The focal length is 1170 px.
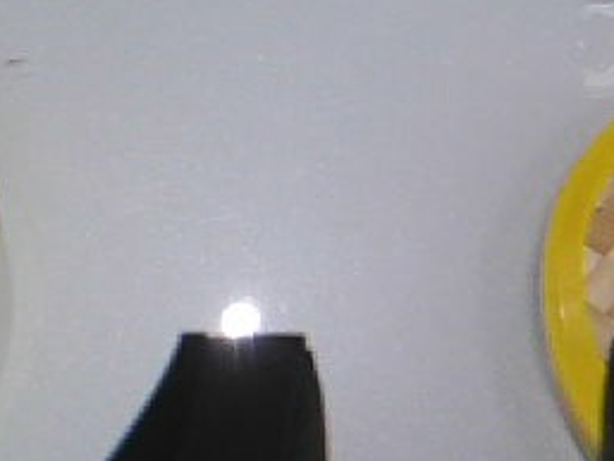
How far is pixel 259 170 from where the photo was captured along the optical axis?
0.48m

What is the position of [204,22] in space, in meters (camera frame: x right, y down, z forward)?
(-0.047, -0.094, 0.533)

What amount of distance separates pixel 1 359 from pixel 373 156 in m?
0.16

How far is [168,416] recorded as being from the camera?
0.10 metres

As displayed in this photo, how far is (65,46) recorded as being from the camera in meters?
0.54

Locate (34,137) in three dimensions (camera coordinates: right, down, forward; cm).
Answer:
(-11.3, -4.0, 50.9)

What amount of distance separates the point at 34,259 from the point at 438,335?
0.525ft

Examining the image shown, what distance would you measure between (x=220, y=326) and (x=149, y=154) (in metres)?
0.09

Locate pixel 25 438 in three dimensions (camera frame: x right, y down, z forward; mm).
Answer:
(-95, 70, 430)

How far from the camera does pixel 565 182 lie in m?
0.43

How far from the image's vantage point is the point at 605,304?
396 millimetres

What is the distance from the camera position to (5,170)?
500 millimetres

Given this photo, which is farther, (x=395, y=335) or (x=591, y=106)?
(x=591, y=106)

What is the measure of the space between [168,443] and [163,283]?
1.189ft

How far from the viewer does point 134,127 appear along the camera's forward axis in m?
0.50

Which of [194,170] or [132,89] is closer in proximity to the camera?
[194,170]

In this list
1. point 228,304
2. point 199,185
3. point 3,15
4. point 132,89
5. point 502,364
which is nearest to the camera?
point 502,364

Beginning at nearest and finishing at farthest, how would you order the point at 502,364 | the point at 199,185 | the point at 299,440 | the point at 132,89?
the point at 299,440, the point at 502,364, the point at 199,185, the point at 132,89

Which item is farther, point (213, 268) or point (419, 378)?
point (213, 268)

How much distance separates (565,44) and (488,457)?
0.19 metres

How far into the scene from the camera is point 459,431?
404 mm

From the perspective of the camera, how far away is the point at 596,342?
1.283ft
